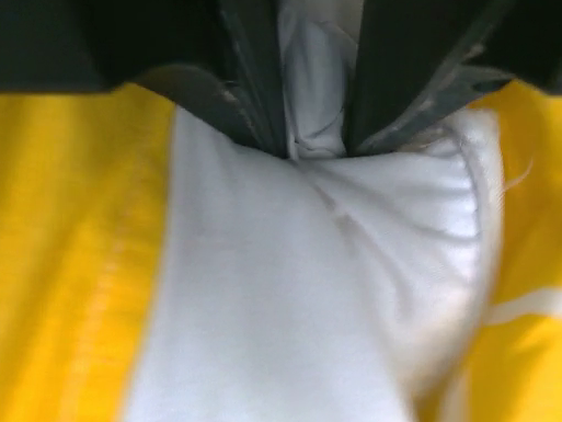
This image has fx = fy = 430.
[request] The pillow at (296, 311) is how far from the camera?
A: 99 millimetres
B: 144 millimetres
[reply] A: 99 millimetres
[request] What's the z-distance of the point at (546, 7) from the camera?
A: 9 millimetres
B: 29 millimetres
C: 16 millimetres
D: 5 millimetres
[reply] B: 29 millimetres
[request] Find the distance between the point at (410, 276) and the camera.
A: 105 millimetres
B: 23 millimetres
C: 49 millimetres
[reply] A: 105 millimetres
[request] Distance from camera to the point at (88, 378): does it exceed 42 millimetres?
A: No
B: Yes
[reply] B: Yes
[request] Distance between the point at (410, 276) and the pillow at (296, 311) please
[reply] 30 millimetres
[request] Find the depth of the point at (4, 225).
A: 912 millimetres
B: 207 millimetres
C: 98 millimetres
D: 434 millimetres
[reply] C: 98 millimetres
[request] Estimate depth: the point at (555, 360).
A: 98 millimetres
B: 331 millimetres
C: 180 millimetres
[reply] A: 98 millimetres
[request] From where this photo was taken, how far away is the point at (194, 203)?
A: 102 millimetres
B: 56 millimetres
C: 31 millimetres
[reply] A: 102 millimetres
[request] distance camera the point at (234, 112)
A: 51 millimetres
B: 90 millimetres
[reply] B: 90 millimetres
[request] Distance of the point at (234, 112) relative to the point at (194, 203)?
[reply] 24 millimetres
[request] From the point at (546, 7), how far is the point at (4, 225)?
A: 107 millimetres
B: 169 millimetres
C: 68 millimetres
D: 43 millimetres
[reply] A: 107 millimetres
